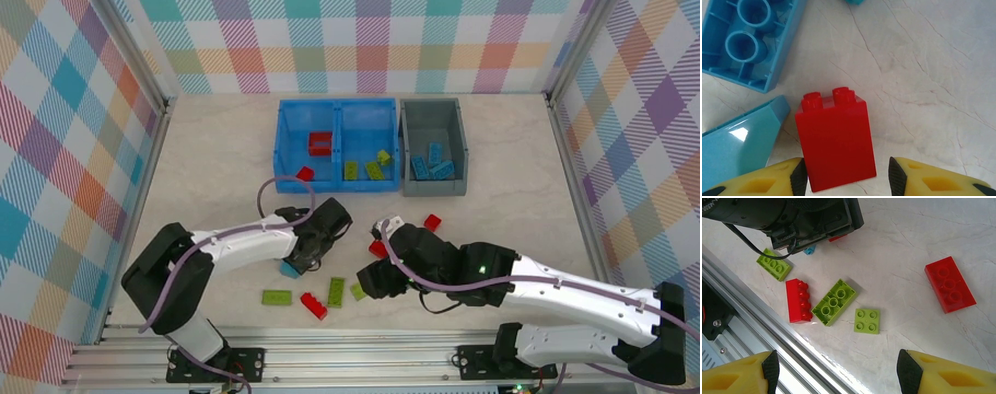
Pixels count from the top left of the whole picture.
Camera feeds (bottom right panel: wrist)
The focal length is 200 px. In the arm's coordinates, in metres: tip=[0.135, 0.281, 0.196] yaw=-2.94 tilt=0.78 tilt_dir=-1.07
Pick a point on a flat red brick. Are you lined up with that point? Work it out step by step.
Flat red brick: at (950, 284)
Going straight down, the gripper lands at: (876, 348)
Gap right in the picture ≈ 0.097 m
Gap up in the picture ≈ 0.073 m
Picture right, in the arm's axes = (cos(yaw), sin(yaw)) = (cos(-2.94), sin(-2.94)) = (-0.980, -0.200)
Picture up, in the arm's axes = (-sin(yaw), cos(yaw)) = (0.200, -0.980)
Move = gap right × picture right + gap up × picture up = 0.097 × (-0.980, -0.200) + 0.073 × (0.200, -0.980) = (-0.080, -0.091) m
New position = tip + move = (0.135, 0.281) + (-0.080, -0.091) = (0.055, 0.190) m
Length of the move = √((-0.080)² + (-0.091)²) = 0.121 m
Lined up (within 0.02 m)? 0.121 ≥ 0.02, so no
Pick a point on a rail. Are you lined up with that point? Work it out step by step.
Rail: at (752, 316)
Going straight down, the gripper lands at: (876, 348)
Gap right in the picture ≈ -0.208 m
Gap up in the picture ≈ 0.054 m
Picture right, in the arm's axes = (cos(yaw), sin(yaw)) = (cos(-2.94), sin(-2.94)) = (-0.980, -0.200)
Picture up, in the arm's axes = (-sin(yaw), cos(yaw)) = (0.200, -0.980)
Move = gap right × picture right + gap up × picture up = -0.208 × (-0.980, -0.200) + 0.054 × (0.200, -0.980) = (0.215, -0.011) m
New position = tip + move = (0.135, 0.281) + (0.215, -0.011) = (0.350, 0.270) m
Length of the move = √(0.215² + (-0.011)²) = 0.215 m
Lined up (within 0.02 m)? 0.215 ≥ 0.02, so no
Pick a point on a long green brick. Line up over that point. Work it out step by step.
Long green brick: at (834, 301)
Going straight down, the gripper lands at: (876, 348)
Gap right in the picture ≈ -0.053 m
Gap up in the picture ≈ 0.066 m
Picture right, in the arm's axes = (cos(yaw), sin(yaw)) = (cos(-2.94), sin(-2.94)) = (-0.980, -0.200)
Picture up, in the arm's axes = (-sin(yaw), cos(yaw)) = (0.200, -0.980)
Move = gap right × picture right + gap up × picture up = -0.053 × (-0.980, -0.200) + 0.066 × (0.200, -0.980) = (0.065, -0.054) m
New position = tip + move = (0.135, 0.281) + (0.065, -0.054) = (0.200, 0.227) m
Length of the move = √(0.065² + (-0.054)²) = 0.085 m
Lined up to begin with (within 0.02 m)? 0.085 ≥ 0.02, so no
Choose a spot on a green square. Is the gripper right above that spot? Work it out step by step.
Green square: at (867, 320)
Going straight down, the gripper lands at: (876, 348)
Gap right in the picture ≈ -0.007 m
Gap up in the picture ≈ 0.036 m
Picture right, in the arm's axes = (cos(yaw), sin(yaw)) = (cos(-2.94), sin(-2.94)) = (-0.980, -0.200)
Picture up, in the arm's axes = (-sin(yaw), cos(yaw)) = (0.200, -0.980)
Move = gap right × picture right + gap up × picture up = -0.007 × (-0.980, -0.200) + 0.036 × (0.200, -0.980) = (0.014, -0.034) m
New position = tip + move = (0.135, 0.281) + (0.014, -0.034) = (0.149, 0.247) m
Length of the move = √(0.014² + (-0.034)²) = 0.037 m
Lined up (within 0.02 m)? 0.037 ≥ 0.02, so no
